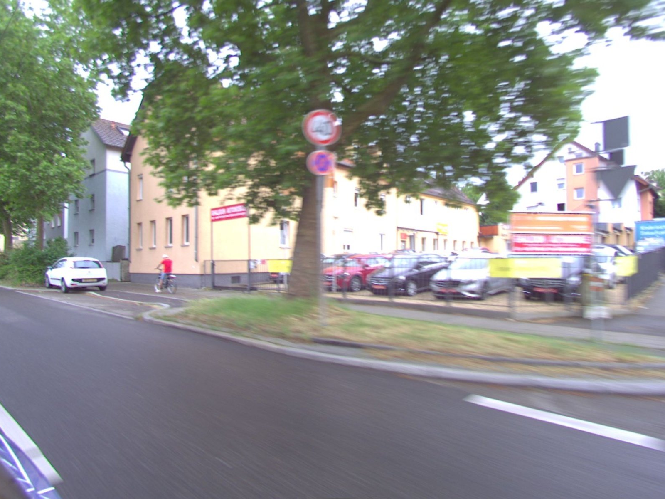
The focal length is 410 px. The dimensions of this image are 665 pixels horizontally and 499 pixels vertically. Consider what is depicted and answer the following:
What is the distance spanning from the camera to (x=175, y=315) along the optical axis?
9912 millimetres

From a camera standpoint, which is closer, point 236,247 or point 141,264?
point 236,247

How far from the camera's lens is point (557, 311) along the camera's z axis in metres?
10.9

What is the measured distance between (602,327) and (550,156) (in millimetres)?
4131

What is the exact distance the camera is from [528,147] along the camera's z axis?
349 inches

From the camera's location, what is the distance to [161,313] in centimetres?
1080

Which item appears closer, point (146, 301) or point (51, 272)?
point (146, 301)

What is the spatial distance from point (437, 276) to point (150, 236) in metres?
18.6

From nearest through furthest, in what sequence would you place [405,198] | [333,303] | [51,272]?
[333,303] → [405,198] → [51,272]

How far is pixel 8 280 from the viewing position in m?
22.1

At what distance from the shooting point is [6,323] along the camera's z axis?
9.88 meters

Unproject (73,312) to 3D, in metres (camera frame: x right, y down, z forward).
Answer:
(-7.10, 1.67, 11.56)

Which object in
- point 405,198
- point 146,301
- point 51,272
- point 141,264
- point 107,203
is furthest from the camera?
point 107,203

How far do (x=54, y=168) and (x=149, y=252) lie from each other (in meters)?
7.00

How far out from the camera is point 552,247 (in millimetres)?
11908

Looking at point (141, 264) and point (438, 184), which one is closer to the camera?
point (438, 184)

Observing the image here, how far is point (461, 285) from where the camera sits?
43.3 feet

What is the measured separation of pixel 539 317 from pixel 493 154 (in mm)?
4325

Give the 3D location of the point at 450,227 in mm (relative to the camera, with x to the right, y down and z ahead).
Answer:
(11904, -2125, 41389)

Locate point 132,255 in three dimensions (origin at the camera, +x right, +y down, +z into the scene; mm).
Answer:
(-12767, 408, 26766)

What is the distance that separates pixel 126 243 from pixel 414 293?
24322 mm

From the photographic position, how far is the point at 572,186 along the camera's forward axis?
4441 cm

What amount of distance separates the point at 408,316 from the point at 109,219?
86.8ft
